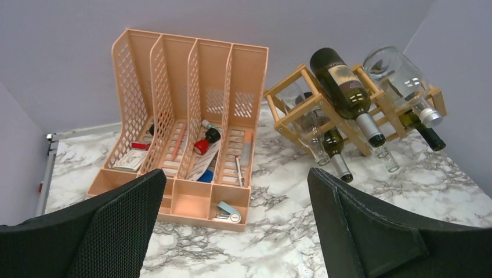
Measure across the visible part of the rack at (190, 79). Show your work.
True size ≈ 41.4 cm
Edges: (165, 221), (190, 37)
Size in pixels = √((190 - 165)² + (221 - 37)²) = 186 px
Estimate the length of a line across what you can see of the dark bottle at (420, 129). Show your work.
True size ≈ 12.0 cm
Edges: (403, 114), (442, 148)
Size in pixels = √((442 - 403)² + (148 - 114)²) = 52 px
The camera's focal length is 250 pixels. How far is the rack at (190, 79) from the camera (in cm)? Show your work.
Depth = focal length · true size / size in pixels = 250 · 41.4 / 186 = 55.6 cm
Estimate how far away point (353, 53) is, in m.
0.839
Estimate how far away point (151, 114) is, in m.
0.735
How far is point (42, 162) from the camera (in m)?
0.649
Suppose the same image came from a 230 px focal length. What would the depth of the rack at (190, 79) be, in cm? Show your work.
Depth = focal length · true size / size in pixels = 230 · 41.4 / 186 = 51.2 cm
